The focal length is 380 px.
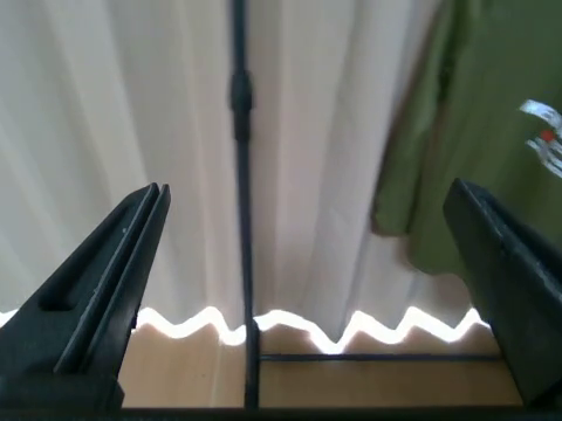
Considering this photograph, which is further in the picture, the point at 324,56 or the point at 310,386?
the point at 310,386

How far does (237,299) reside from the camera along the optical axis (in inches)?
41.65

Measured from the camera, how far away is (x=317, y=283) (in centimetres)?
100.1

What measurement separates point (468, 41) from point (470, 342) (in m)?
0.88

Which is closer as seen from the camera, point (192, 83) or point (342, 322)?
point (192, 83)

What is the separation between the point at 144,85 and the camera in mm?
645

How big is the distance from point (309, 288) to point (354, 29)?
2.207 feet

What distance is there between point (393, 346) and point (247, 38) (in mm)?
962

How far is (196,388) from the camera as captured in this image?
103.2cm

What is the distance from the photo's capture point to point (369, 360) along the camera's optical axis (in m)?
1.08

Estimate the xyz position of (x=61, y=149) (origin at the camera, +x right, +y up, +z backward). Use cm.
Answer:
(-43.4, 12.2, -74.9)

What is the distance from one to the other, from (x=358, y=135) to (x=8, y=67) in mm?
598

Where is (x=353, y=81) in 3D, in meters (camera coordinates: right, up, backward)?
(0.119, 0.214, -0.630)

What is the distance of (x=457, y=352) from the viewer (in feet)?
3.56

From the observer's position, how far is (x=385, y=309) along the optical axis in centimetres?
108.6

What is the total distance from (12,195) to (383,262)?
34.35 inches

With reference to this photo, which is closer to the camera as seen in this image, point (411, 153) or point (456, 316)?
point (411, 153)

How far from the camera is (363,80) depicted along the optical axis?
602 mm

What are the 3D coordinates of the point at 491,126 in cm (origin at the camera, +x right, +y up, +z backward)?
(32.1, 12.9, -58.4)

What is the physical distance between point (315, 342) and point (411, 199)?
1.840 ft

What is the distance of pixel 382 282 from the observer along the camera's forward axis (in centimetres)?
102.4
